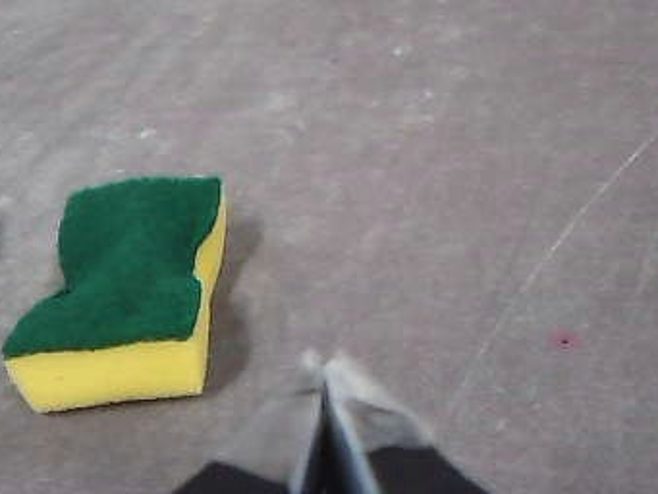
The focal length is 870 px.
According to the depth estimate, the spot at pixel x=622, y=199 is 36.4 centimetres from the camera.
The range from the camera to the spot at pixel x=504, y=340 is 30.8 centimetres.
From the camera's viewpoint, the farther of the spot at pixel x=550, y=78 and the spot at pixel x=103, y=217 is the spot at pixel x=550, y=78.
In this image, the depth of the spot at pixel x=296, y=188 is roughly 41.2 centimetres.
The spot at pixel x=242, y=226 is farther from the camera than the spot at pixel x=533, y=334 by 8.4 centimetres.
